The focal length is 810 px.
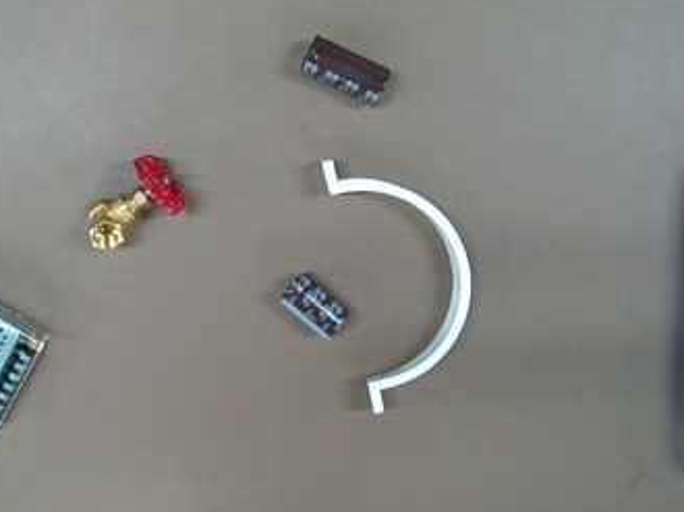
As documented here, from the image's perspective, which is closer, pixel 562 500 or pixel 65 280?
pixel 65 280

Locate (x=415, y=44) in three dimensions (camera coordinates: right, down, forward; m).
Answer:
(0.053, -0.159, 0.619)

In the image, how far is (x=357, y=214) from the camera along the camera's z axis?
631 millimetres

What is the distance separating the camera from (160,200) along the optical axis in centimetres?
56.9

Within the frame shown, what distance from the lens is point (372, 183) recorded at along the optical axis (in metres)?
0.610

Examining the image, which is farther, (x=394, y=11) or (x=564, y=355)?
(x=564, y=355)

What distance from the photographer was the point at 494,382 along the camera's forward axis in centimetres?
66.1

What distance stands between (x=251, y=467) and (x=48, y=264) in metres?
0.232

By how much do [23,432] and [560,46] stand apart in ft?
1.696

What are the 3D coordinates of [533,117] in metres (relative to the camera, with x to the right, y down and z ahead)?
(0.142, -0.105, 0.636)

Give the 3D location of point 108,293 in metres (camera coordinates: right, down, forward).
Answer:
(-0.185, 0.030, 0.619)

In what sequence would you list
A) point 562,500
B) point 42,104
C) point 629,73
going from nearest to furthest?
1. point 42,104
2. point 629,73
3. point 562,500

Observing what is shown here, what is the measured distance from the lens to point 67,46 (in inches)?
23.25

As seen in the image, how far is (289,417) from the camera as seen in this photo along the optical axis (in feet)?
2.123

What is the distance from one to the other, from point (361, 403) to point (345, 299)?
0.086m

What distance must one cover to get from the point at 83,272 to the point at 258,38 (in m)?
0.226

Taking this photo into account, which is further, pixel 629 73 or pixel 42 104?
pixel 629 73

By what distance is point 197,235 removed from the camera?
2.035 feet

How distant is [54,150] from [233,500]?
1.040 feet

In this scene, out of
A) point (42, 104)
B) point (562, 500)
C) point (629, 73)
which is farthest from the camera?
point (562, 500)

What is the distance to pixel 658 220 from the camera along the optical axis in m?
0.656

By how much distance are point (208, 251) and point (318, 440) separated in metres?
0.177

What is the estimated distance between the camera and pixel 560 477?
67.7cm
